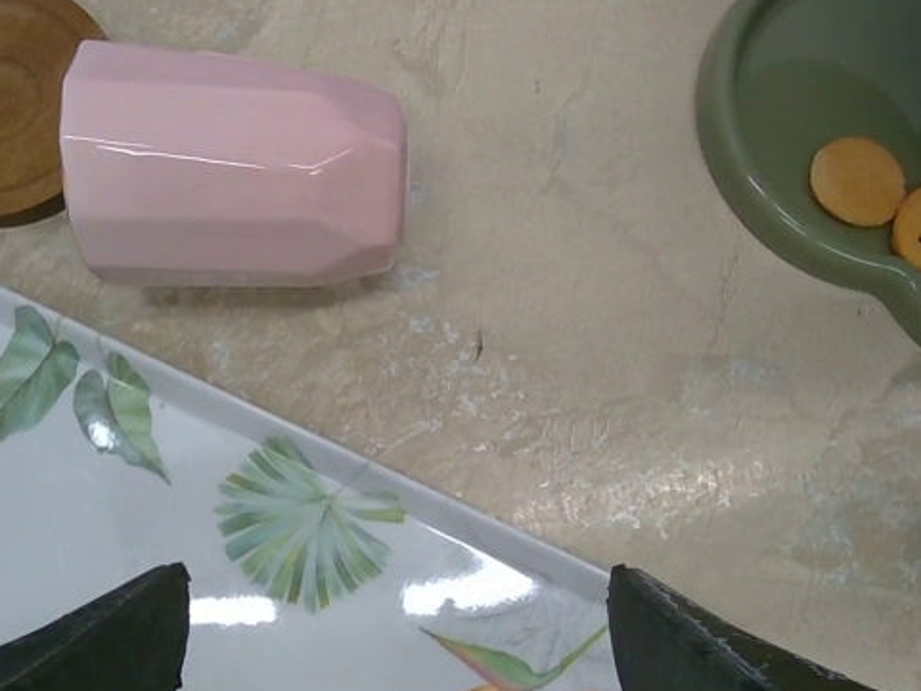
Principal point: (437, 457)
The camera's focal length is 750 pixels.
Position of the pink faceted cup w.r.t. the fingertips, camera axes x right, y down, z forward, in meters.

(-0.063, -0.118, 0.093)

